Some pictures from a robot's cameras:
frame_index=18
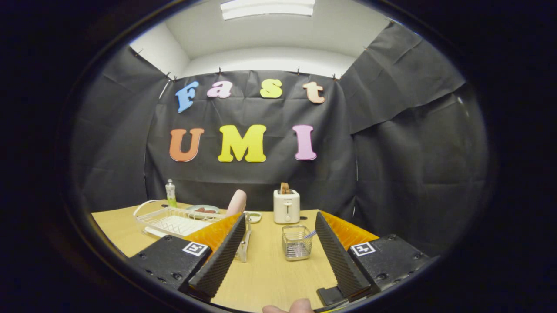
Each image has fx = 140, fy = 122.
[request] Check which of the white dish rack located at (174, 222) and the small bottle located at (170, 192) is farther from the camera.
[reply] I think the small bottle.
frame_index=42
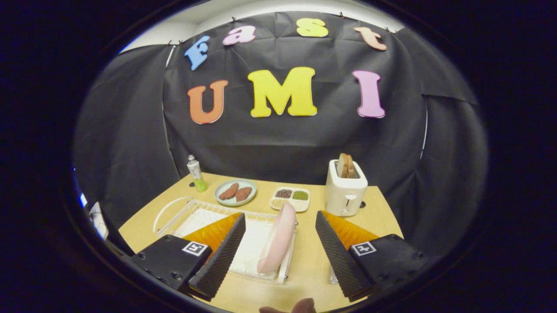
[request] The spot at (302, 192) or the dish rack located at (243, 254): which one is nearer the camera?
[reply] The dish rack located at (243, 254) is the nearer one.
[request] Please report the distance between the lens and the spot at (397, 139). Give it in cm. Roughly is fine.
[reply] The camera is 59 cm from the spot at (397, 139).
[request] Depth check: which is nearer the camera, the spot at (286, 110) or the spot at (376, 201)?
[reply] That would be the spot at (376, 201).
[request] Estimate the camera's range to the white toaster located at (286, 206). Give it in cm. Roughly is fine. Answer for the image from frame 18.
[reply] Close to 60 cm.
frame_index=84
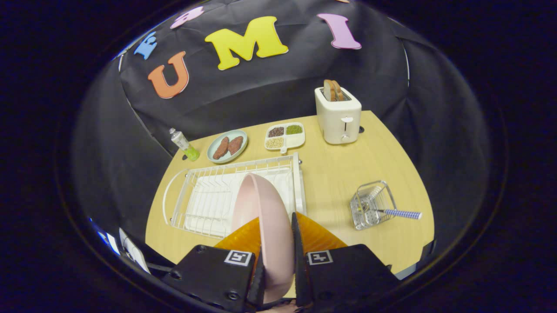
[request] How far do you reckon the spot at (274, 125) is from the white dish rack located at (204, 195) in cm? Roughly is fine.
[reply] Roughly 47 cm.
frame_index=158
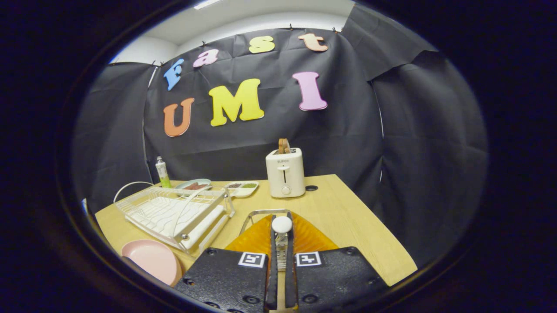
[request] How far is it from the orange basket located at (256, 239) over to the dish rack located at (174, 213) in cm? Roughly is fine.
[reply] Somewhere around 44 cm.
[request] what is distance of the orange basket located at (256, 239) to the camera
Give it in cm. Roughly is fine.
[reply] I'd estimate 9 cm.
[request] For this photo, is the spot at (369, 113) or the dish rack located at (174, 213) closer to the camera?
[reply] The dish rack located at (174, 213).
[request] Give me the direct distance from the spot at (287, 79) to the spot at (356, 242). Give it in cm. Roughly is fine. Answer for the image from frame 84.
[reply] It comes to 75 cm.
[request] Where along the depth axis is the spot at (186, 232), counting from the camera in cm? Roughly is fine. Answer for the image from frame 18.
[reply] The camera is 35 cm from the spot at (186, 232).
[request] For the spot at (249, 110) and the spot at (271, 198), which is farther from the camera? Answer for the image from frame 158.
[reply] The spot at (249, 110) is the farther one.
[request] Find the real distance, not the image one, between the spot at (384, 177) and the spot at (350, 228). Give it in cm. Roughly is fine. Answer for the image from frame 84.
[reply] Close to 21 cm.
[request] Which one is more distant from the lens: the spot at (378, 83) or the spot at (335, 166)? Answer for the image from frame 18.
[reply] The spot at (335, 166), it's more distant.
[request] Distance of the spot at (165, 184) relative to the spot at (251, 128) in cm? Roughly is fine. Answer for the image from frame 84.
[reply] Roughly 59 cm in a straight line.
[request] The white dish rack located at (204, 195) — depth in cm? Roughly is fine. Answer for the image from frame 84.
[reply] 43 cm.
